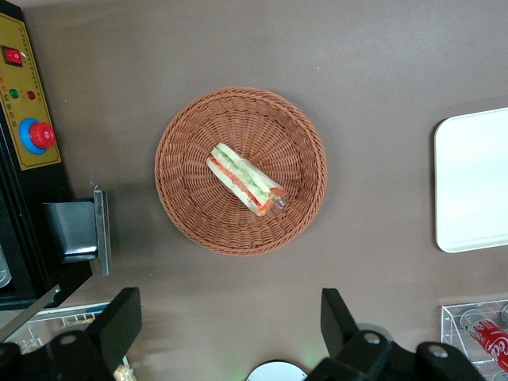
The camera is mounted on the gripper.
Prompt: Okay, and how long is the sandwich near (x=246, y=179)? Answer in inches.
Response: 6.5 in.

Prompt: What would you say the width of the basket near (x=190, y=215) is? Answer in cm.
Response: 29.3 cm.

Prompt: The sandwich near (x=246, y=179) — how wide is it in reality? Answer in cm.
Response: 5.4 cm.

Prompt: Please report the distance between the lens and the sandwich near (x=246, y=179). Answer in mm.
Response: 479 mm.

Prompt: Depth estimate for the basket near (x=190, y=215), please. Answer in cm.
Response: 56.8 cm.

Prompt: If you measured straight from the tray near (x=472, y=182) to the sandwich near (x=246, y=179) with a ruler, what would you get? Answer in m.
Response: 0.431 m.

